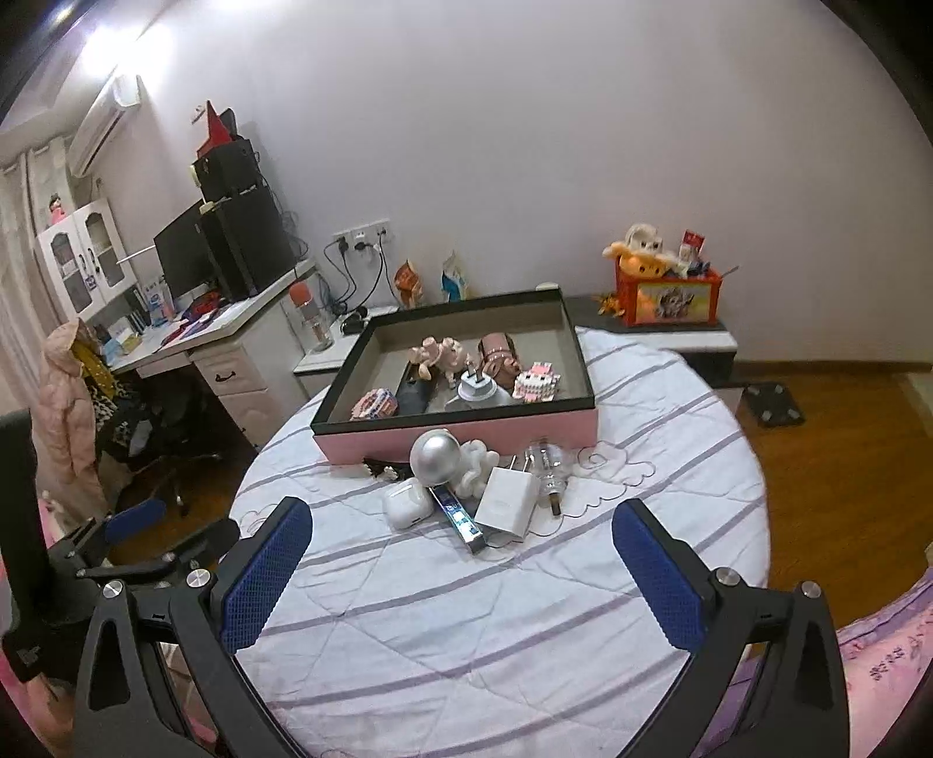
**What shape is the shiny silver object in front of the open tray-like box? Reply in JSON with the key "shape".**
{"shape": "round"}

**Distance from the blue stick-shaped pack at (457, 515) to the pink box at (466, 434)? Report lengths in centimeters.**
7.7 cm

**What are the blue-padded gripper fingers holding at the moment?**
Nothing, they are open and empty

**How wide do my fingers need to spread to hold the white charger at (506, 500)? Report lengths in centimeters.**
4.1 cm

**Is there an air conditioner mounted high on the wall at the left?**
Yes, a white air conditioner is mounted high on the wall at the left.

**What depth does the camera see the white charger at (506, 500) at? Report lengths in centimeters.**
27.1 cm

